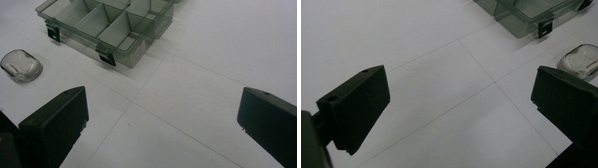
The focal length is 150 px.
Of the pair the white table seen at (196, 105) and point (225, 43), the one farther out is point (225, 43).
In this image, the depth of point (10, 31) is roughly 29.9 centimeters.
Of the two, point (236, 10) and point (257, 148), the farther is point (236, 10).
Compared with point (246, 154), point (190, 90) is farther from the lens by 4.0 centimeters.
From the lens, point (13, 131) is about 19.6 centimeters away.
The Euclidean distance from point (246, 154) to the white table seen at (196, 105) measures 7.0 centimeters.
